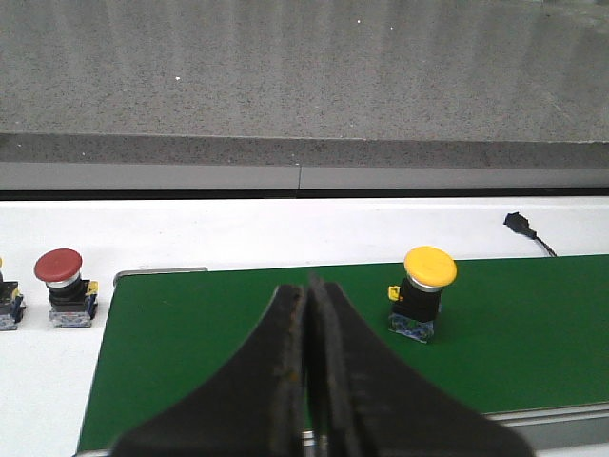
In this image, the depth of point (x=461, y=410) is roughly 6.2 centimetres.
Of point (x=423, y=263) and point (x=367, y=120), the camera is farther from point (x=367, y=120).
Between point (x=461, y=410) and point (x=367, y=120), the distance is 56.1 centimetres.
The z-distance from the camera to point (x=245, y=221) is 57.9 centimetres.
From point (x=245, y=221) to point (x=423, y=263) it is 28.3 centimetres.
The segment joining point (x=569, y=131) and point (x=496, y=375) has a length of 39.7 centimetres.
The front-to-back separation from point (x=496, y=375) back to point (x=569, y=131) is 25.6 centimetres.
Relative to the camera, point (x=569, y=153) sits at a depth of 60.6 centimetres.
